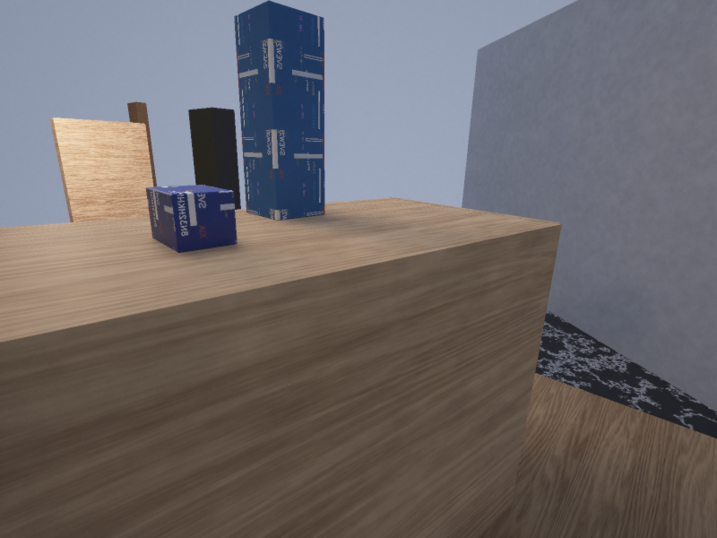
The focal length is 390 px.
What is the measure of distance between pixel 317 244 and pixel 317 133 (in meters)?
0.174

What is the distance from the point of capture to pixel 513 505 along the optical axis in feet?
1.868

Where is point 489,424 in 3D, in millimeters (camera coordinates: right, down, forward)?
(156, 184, 457)

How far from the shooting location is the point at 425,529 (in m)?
0.420

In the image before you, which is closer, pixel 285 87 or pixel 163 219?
pixel 163 219

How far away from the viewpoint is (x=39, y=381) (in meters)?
0.166

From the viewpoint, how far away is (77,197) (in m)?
1.354

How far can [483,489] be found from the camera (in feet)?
1.614

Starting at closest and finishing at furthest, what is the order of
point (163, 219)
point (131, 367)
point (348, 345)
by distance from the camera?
point (131, 367) → point (348, 345) → point (163, 219)

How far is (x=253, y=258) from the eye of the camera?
0.278 m

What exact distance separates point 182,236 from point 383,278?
15.2cm

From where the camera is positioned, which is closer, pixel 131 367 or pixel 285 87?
pixel 131 367

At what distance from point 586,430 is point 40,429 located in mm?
831

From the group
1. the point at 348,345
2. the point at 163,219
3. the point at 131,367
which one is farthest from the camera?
the point at 163,219

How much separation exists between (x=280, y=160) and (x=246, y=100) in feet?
0.265

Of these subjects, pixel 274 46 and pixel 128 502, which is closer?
pixel 128 502

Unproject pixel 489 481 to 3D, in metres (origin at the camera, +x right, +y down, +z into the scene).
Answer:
(0.170, 0.274, 0.498)

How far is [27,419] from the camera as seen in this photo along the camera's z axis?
0.545 feet

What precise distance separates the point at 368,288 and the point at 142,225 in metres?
0.254

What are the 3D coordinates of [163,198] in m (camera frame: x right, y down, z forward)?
(-0.146, -0.053, 0.289)

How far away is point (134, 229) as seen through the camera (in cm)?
36.3

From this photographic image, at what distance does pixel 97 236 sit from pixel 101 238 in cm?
1.0

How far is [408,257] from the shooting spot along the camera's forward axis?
0.966 ft
